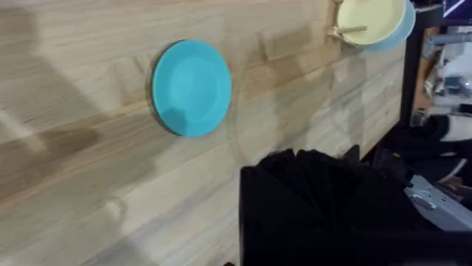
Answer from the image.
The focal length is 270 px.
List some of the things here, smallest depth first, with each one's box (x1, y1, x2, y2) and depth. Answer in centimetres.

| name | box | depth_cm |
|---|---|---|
| light blue plate | [153, 40, 232, 137] | 32.4 |
| pale yellow plate | [337, 0, 407, 45] | 49.3 |
| light blue plate | [362, 0, 416, 52] | 53.1 |

